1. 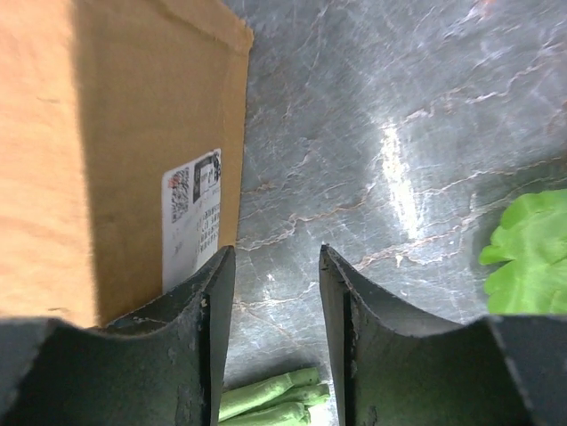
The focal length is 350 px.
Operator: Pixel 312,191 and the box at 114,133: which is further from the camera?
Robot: Probably pixel 312,191.
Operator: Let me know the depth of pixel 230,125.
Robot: It's about 16.0 centimeters away.
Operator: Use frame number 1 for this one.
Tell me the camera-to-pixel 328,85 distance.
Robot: Pixel 328,85 sits about 17.9 centimeters away.
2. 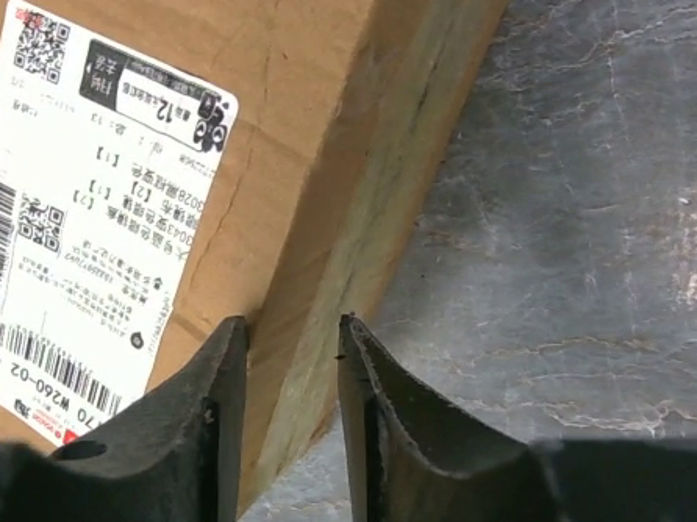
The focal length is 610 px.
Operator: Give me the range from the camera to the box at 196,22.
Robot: Its depth is about 14.1 centimeters.
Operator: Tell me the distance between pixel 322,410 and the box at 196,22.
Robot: They're about 16.0 centimeters apart.
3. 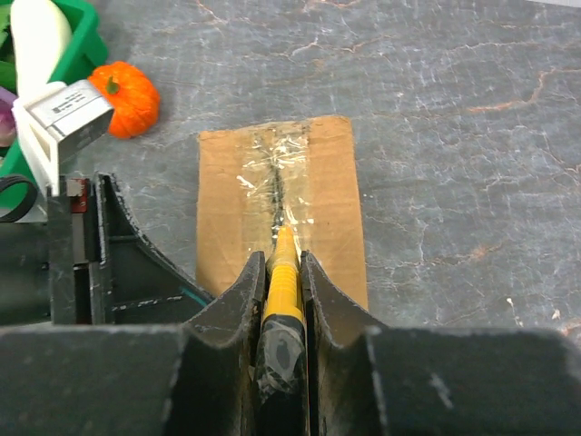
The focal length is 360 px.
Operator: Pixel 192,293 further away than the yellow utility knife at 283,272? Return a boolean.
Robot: true
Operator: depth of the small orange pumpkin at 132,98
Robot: Its depth is about 36.7 centimeters.
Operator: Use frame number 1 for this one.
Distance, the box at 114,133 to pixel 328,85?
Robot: Estimated: 13.1 centimeters.
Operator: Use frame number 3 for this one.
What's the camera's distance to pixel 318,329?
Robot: 7.6 centimeters.
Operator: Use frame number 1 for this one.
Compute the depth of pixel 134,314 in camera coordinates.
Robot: Roughly 8.2 centimeters from the viewpoint.
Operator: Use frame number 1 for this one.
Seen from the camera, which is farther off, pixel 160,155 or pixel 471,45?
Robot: The farther one is pixel 471,45.
